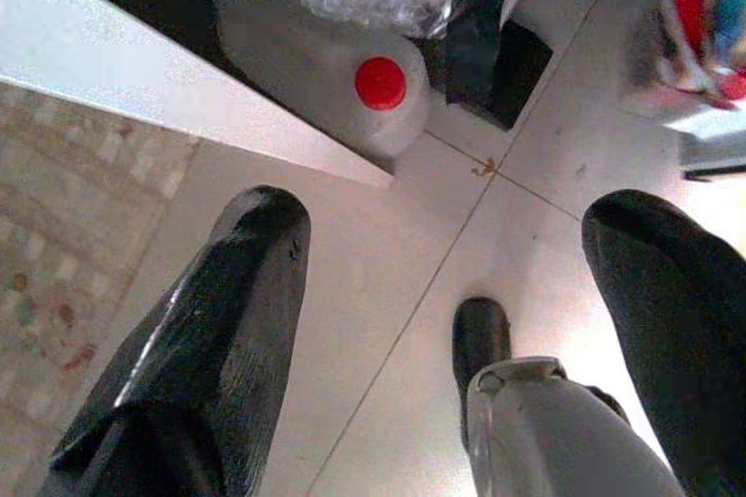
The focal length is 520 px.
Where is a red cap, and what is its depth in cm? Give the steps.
Position in the image: (380, 78)
Edges: (381, 57), (381, 109)
Apparent span = 109 - 57 = 52 px
Actual span ≈ 4.3 cm
Distance = focal length · actual span / apparent span = 520 · 4.3 / 52 = 43.0 cm
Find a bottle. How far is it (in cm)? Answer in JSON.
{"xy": [355, 80], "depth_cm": 44.1}
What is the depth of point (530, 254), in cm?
66.0
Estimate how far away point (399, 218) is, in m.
0.67
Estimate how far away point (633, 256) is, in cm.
8.8
